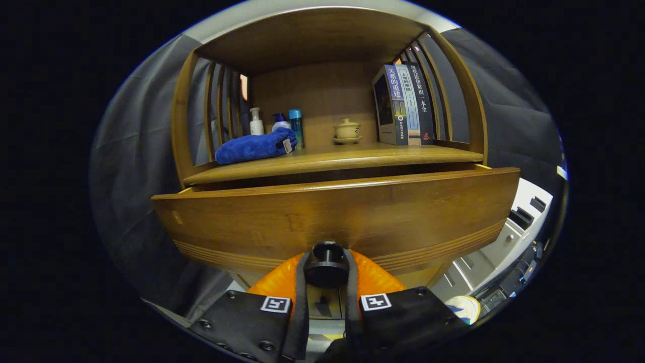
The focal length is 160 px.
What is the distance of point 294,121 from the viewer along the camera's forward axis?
0.48 metres

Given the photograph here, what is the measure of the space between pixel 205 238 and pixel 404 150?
1.124 ft

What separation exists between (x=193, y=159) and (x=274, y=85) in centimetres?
43.5

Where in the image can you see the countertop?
[327,159]

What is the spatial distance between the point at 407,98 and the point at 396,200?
335 mm

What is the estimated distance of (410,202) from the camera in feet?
0.46

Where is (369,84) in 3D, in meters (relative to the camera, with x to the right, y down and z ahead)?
(0.152, -0.422, 0.460)

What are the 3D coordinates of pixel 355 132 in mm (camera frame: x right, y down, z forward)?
(83, -184, 446)

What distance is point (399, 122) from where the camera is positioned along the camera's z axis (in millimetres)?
332

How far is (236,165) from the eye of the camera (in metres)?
0.30

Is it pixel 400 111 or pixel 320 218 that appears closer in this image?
pixel 320 218

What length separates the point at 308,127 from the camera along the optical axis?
53.3 centimetres

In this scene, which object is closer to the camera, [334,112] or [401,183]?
[401,183]

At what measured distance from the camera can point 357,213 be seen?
14.7 centimetres

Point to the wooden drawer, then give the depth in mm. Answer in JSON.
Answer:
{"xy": [332, 219], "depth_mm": 150}

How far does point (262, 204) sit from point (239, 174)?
0.360 feet

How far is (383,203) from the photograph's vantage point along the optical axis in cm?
14.3

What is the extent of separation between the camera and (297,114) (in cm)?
46.6

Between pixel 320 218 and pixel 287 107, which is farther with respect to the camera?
pixel 287 107
